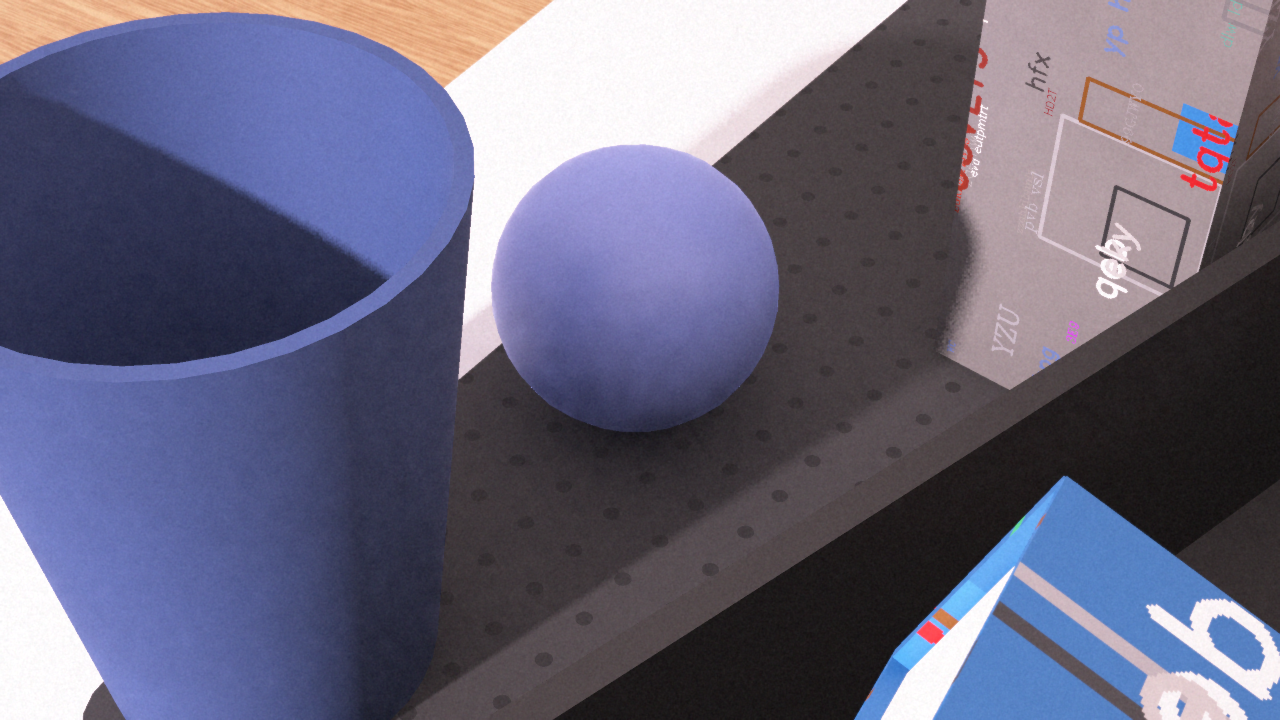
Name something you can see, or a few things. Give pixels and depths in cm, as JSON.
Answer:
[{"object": "ball", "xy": [635, 287], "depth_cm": 34.2}]

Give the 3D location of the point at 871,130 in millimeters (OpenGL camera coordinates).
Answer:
(56, 56, -456)

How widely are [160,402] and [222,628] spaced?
0.182ft

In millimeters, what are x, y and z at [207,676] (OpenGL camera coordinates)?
(-68, -50, -297)

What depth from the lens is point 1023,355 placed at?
0.381 metres

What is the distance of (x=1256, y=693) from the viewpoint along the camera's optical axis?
0.154 metres

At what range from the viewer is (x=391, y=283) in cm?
25.4

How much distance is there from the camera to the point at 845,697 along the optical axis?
0.962 feet

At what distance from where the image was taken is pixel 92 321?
31.9 cm

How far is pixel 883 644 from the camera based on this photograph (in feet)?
0.956

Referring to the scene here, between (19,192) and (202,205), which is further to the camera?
(202,205)

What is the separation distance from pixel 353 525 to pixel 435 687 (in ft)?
0.214

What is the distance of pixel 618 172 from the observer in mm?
352

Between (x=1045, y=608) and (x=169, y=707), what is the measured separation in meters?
0.195

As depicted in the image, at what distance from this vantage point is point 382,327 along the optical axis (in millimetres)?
254

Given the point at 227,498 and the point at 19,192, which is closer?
the point at 227,498

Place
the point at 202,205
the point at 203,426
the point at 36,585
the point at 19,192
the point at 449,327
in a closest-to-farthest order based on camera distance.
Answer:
the point at 203,426, the point at 449,327, the point at 19,192, the point at 202,205, the point at 36,585

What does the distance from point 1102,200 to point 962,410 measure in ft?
0.196
